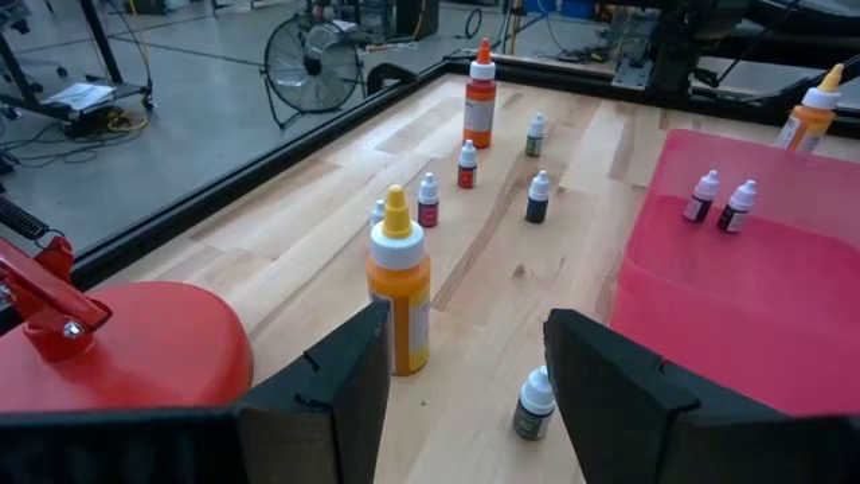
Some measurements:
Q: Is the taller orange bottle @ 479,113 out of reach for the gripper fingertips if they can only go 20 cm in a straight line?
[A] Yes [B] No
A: [A] Yes
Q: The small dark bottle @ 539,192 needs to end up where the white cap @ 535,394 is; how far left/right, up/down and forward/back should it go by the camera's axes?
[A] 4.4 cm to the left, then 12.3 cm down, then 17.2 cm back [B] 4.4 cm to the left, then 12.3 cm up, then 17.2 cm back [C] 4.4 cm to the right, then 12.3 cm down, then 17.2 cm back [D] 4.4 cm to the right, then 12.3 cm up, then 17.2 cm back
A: [A] 4.4 cm to the left, then 12.3 cm down, then 17.2 cm back
